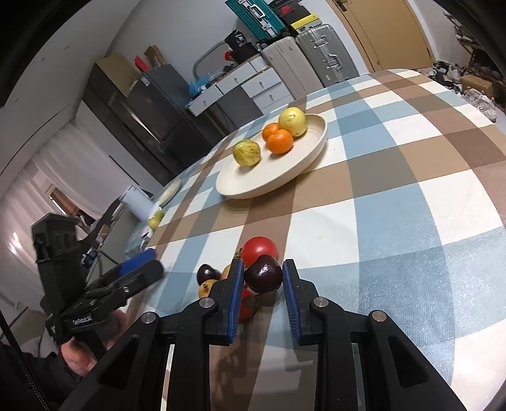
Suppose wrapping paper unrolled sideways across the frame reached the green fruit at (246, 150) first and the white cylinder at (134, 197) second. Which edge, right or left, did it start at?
right
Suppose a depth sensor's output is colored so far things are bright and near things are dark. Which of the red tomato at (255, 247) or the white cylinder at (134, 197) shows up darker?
the red tomato
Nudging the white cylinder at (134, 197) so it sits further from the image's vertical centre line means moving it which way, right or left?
left
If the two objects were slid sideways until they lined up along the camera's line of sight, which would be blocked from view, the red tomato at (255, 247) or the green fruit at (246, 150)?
the green fruit
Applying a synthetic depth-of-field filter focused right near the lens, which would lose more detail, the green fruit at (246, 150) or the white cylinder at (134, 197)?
the white cylinder
